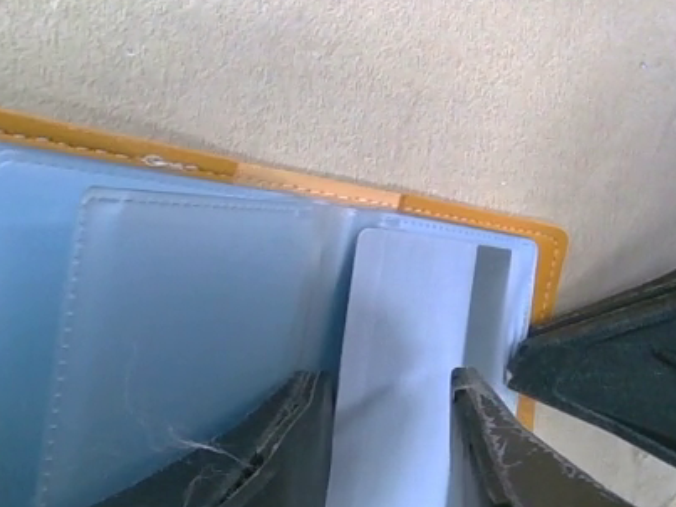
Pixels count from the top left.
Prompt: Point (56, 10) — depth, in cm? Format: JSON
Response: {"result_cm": 12.0}

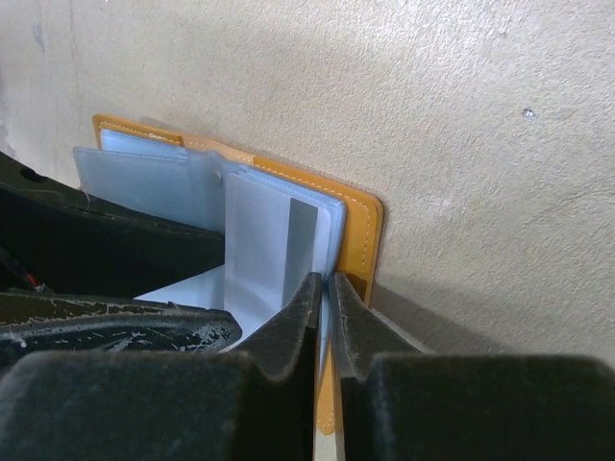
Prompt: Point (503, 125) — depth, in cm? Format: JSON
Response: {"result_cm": 10.1}

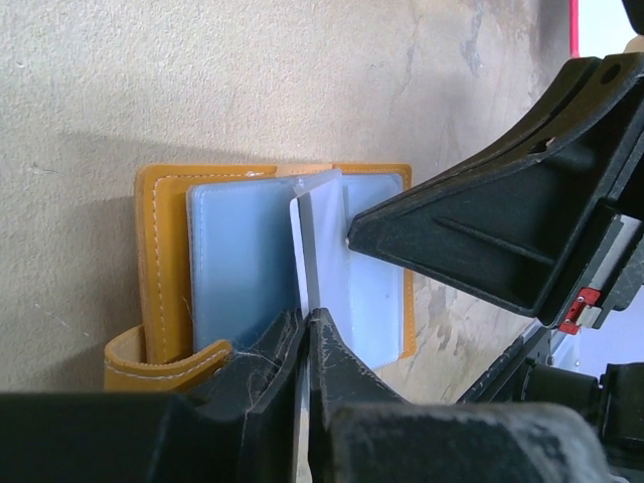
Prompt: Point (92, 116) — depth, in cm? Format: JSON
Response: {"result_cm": 11.4}

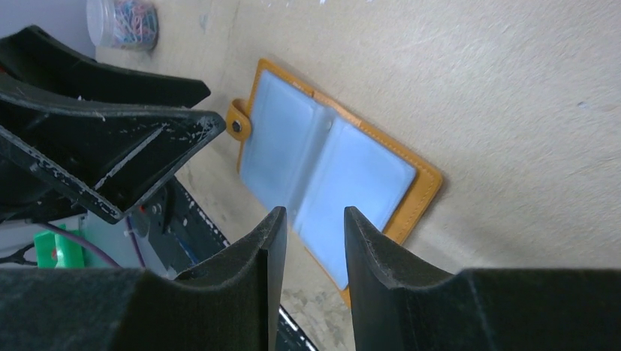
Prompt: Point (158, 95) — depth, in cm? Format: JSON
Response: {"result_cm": 24.9}

